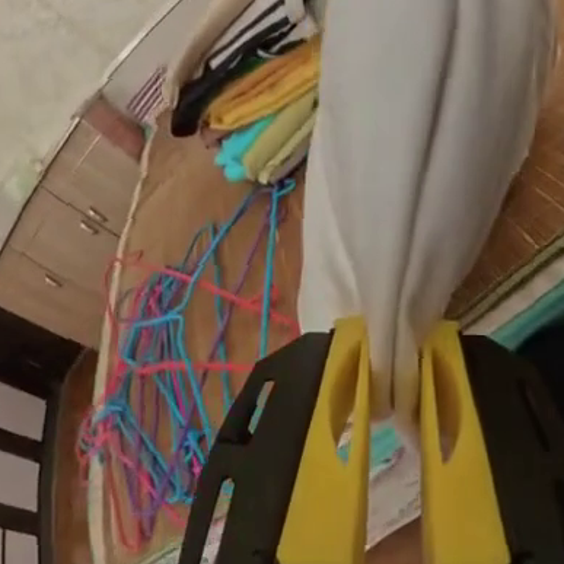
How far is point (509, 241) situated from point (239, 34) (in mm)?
417

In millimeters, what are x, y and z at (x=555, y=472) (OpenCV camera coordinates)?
(51, 37, 61)

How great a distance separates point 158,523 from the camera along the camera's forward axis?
491mm

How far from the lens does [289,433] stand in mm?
83

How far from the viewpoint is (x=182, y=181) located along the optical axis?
3.645 ft

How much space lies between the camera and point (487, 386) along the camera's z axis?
0.083m

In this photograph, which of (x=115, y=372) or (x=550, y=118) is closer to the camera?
(x=550, y=118)

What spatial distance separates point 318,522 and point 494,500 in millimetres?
33

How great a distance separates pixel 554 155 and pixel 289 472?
379 millimetres

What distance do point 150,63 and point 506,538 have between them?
2.178m

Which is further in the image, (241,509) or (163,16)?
(163,16)

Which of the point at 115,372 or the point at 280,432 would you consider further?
the point at 115,372

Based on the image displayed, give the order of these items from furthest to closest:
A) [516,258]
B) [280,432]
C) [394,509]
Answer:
1. [394,509]
2. [516,258]
3. [280,432]

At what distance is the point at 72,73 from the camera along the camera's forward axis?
1.794 m

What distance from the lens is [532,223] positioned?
0.967 feet

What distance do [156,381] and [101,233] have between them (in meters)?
1.493

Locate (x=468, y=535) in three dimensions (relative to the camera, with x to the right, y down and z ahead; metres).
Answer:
(0.030, 0.044, 0.056)

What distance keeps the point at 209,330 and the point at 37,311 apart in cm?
186.9

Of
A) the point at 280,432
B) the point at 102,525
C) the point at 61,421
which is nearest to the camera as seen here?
the point at 280,432

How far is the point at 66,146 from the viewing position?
1.634m

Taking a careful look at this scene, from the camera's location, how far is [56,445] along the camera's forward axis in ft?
7.988

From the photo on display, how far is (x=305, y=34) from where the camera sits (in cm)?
46.7

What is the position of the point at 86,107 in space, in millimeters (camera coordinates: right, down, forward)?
(-902, -767, 1696)
